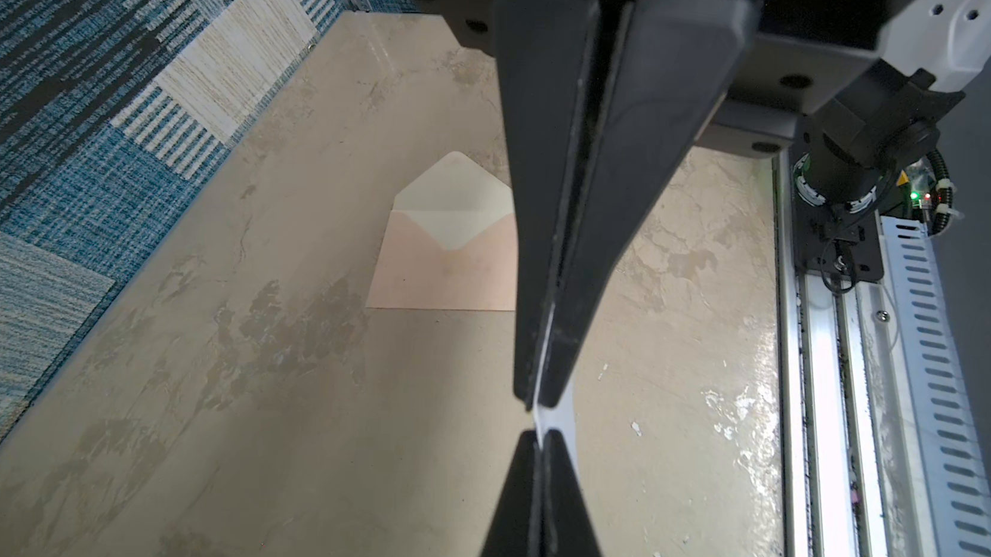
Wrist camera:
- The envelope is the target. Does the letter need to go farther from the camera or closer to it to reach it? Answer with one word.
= farther
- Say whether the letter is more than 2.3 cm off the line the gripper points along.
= no
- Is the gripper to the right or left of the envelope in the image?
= right
